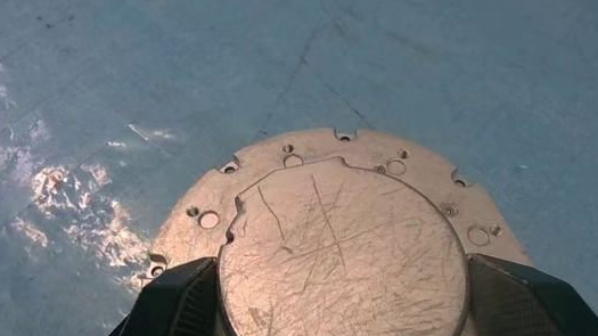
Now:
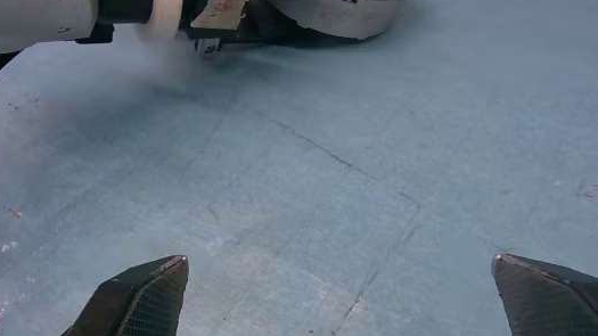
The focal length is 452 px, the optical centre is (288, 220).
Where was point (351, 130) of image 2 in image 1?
[437, 131]
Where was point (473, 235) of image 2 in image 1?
hidden
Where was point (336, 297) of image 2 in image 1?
out of view
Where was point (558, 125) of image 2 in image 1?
out of view
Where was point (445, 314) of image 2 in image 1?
out of view
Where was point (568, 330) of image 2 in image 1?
on the gripper
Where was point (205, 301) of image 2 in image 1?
out of view
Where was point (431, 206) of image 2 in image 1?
hidden
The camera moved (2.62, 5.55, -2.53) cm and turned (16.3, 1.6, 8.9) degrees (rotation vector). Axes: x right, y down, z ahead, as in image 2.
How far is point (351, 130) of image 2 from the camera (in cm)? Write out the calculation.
Match in image 1: (437, 131)
Lens distortion: small
Without the rotation = (437, 131) rotated by (-16.3, -1.6, -8.9) degrees = (415, 240)
Disparity in y = 240 − 130 = 110 px
Pixels from centre = 240 − 220 = 20 px
Depth = (focal length × move down − pixels from centre × move ahead) / disparity = (452 × 5.55 − 20 × (-2.53)) / 110 = (2508.6 − (-50.6)) / 110 = 2559.2 / 110 = 23.3 cm
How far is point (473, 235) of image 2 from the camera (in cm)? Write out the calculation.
Match in image 1: hidden, so can't triangulate
Depth by eye ≈ 17.4 cm
